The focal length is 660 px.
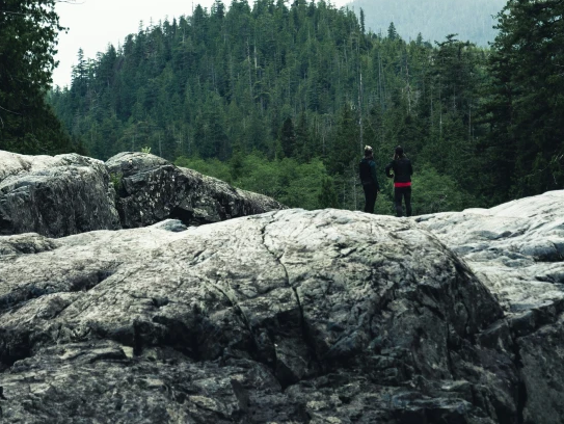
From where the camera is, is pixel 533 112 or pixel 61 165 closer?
pixel 61 165

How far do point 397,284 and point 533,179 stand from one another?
3154 centimetres

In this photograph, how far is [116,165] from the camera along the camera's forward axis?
63.8 feet

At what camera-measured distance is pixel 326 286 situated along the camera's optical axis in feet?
26.7

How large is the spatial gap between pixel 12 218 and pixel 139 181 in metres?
5.80

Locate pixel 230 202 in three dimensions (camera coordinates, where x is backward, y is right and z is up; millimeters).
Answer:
(-20436, -1614, 306)

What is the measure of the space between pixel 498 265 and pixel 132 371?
6095 millimetres

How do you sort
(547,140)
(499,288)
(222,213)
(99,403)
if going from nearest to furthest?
(99,403), (499,288), (222,213), (547,140)

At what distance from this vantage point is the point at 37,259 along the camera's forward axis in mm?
9114

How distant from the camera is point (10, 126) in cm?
3204

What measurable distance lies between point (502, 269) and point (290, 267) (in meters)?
3.64

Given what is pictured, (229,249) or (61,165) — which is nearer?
(229,249)

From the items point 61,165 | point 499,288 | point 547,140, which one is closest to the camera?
point 499,288

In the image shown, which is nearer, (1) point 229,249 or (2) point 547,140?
(1) point 229,249

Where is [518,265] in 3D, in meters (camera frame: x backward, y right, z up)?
(-10.42, 3.67, -0.83)

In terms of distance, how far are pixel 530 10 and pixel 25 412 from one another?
136 feet

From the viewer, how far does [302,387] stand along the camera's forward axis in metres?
7.49

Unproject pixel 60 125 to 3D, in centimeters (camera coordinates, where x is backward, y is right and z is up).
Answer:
(-3820, -1297, 508)

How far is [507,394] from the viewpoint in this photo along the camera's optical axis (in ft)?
26.4

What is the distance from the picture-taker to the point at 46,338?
7495 mm

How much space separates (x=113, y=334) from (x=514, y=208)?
28.7ft

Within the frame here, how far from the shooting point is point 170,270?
8446mm

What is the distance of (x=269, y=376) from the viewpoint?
752cm
